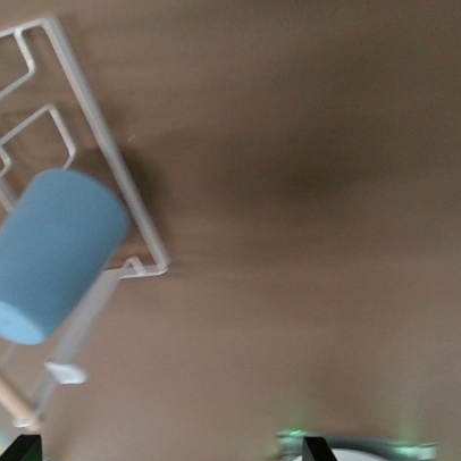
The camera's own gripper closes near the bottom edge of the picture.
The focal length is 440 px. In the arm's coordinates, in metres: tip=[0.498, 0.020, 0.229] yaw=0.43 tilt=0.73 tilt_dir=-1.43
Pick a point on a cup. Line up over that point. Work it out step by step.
Cup: pixel (48, 256)
Where the gripper would land: (262, 144)
Error right in the picture ≈ -0.118 m
Error up in the picture ≈ -0.027 m
Picture right, in the arm's axes = (cos(yaw), sin(yaw)) = (cos(0.43), sin(0.43)) = (0.909, 0.417)
Picture up, in the arm's axes = (-sin(yaw), cos(yaw)) = (-0.417, 0.909)
Move = error right × picture right + error up × picture up = -0.118 × (0.909, 0.417) + (-0.027) × (-0.417, 0.909) = (-0.096, -0.074) m
New position = tip + move = (0.498, 0.020) + (-0.096, -0.074) = (0.402, -0.054) m
Distance to move = √((-0.096)² + (-0.074)²) = 0.121 m
Lined up before the move (within 0.02 m)? 0.121 ≥ 0.02, so no
